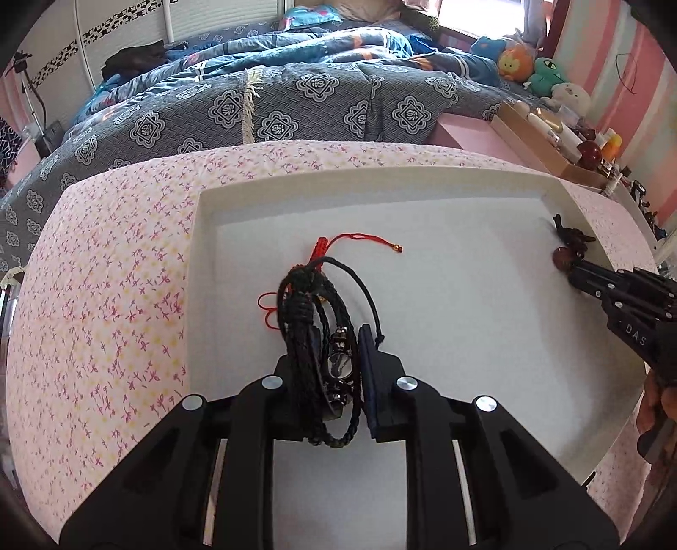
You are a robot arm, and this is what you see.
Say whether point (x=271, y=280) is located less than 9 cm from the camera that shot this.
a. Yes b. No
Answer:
b
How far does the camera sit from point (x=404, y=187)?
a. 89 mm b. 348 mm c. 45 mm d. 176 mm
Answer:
d
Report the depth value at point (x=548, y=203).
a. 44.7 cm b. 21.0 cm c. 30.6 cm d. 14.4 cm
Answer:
b
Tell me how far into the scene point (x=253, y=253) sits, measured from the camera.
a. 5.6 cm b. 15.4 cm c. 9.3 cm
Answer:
b
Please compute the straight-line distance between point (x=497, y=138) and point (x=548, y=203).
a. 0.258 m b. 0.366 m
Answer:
b
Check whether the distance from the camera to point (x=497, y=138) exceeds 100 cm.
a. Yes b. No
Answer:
b
